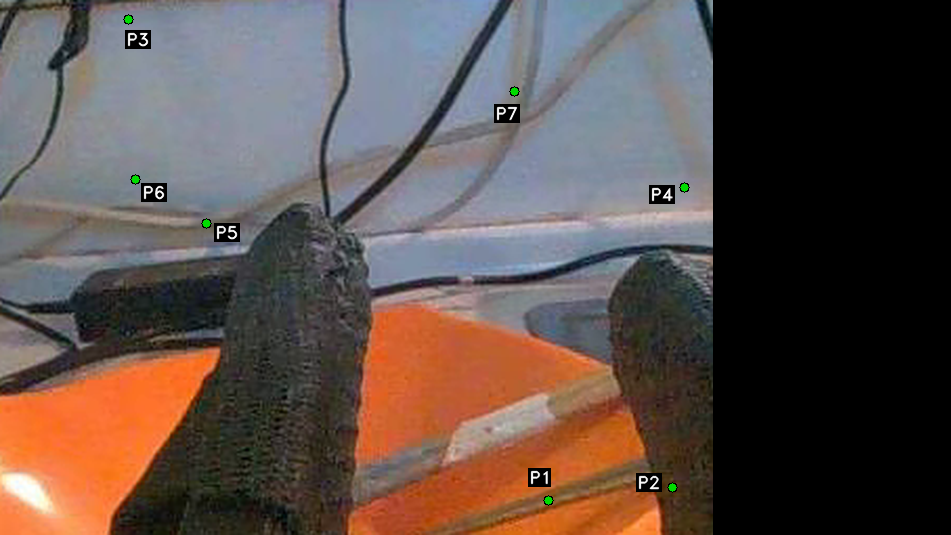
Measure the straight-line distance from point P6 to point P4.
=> Just about 352 mm.
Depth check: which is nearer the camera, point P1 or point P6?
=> point P1
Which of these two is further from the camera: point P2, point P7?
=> Point P7 is the farther one.
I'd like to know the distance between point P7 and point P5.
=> approx 210 mm
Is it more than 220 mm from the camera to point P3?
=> Yes
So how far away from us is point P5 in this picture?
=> Somewhere near 547 mm.
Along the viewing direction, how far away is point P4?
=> I'd estimate 528 mm.
